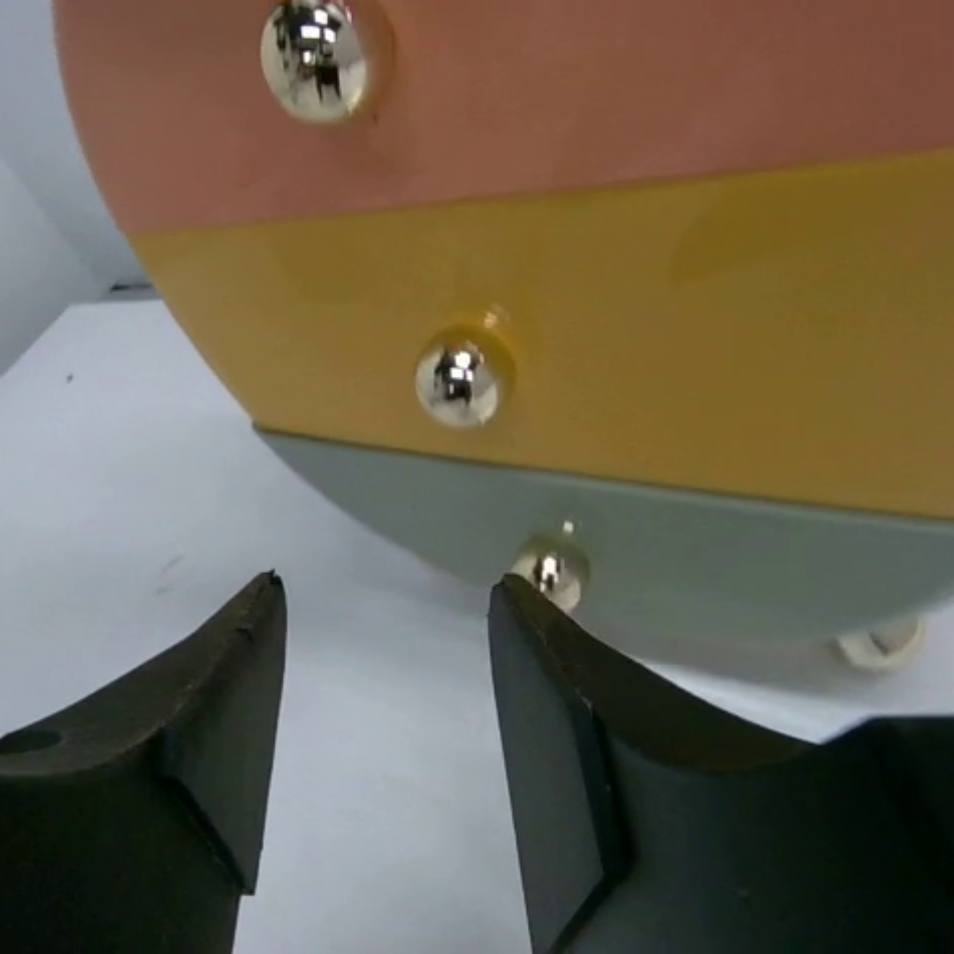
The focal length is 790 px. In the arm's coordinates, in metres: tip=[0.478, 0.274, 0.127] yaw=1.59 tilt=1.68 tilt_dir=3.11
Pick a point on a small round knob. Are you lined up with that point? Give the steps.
Small round knob: at (456, 380)
Spot straight below the gripper: (575, 862)
Gap right in the picture ≈ 0.021 m, ignoring height (the point only appears left of the landing spot because of the viewpoint)
Gap up in the picture ≈ 0.046 m
Picture right, in the arm's axes = (cos(yaw), sin(yaw)) = (cos(1.59), sin(1.59)) = (-0.019, 1.000)
Picture up, in the arm's axes = (-sin(yaw), cos(yaw)) = (-1.000, -0.019)
Move = gap right × picture right + gap up × picture up = 0.021 × (-0.019, 1.000) + 0.046 × (-1.000, -0.019) = (-0.046, 0.020) m
New position = tip + move = (0.478, 0.274) + (-0.046, 0.020) = (0.432, 0.294) m
Distance to move = √((-0.046)² + 0.020²) = 0.050 m
Lined up (within 0.02 m)? 0.050 ≥ 0.02, so no
